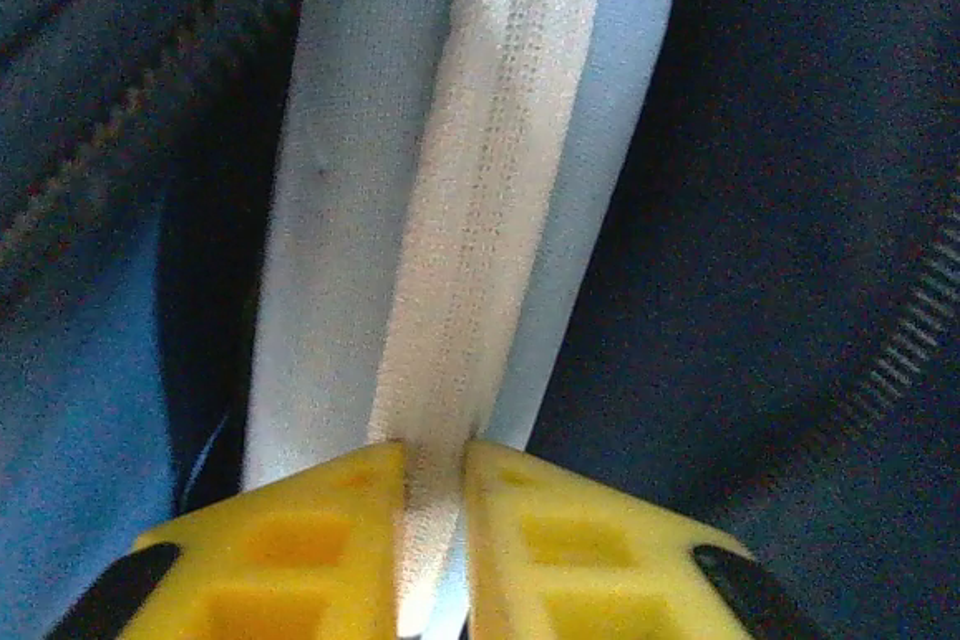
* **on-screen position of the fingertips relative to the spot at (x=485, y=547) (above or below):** above
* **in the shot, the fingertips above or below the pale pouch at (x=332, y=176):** below
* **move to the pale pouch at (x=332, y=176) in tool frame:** left 14 millimetres, up 41 millimetres and forward 14 millimetres
